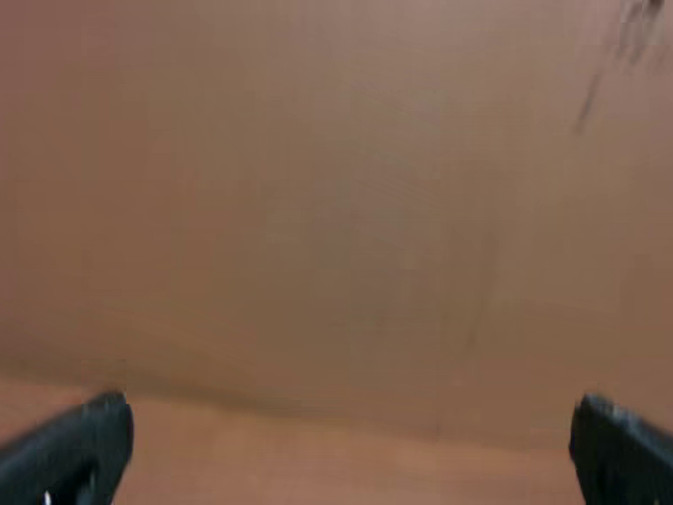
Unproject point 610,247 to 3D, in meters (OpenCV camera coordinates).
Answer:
(0.408, -0.007, 0.659)

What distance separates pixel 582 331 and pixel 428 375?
0.830 feet

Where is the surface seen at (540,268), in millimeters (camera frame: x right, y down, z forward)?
(301, 24, 659)

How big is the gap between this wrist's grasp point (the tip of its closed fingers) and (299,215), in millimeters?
526

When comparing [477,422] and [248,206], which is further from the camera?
[477,422]

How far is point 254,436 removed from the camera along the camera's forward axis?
669 millimetres

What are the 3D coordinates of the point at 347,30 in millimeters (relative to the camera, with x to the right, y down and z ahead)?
(13, -270, 553)

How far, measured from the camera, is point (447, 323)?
2.201 feet

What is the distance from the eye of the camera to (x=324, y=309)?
0.650 metres

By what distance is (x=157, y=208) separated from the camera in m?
0.604

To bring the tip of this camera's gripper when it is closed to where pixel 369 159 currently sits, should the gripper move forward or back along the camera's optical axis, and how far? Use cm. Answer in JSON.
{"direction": "forward", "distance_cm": 50.2}

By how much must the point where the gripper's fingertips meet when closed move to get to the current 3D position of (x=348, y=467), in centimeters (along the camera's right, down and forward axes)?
(1.5, 27.1, 54.6)

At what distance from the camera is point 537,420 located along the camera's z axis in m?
0.735

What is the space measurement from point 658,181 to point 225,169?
61.0 centimetres

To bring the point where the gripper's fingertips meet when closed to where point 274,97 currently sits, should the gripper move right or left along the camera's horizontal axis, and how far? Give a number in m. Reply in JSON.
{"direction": "left", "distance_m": 0.080}

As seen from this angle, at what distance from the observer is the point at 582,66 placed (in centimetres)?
58.4

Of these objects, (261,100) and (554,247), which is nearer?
(261,100)

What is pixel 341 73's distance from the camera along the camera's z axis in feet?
1.858

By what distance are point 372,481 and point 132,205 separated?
493 millimetres

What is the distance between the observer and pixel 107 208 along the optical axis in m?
0.602

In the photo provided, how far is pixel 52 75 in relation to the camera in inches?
22.03

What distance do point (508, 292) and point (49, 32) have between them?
684 mm

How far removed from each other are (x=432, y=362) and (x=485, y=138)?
0.336m

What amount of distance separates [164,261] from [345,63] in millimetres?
350

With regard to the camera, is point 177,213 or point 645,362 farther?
point 645,362
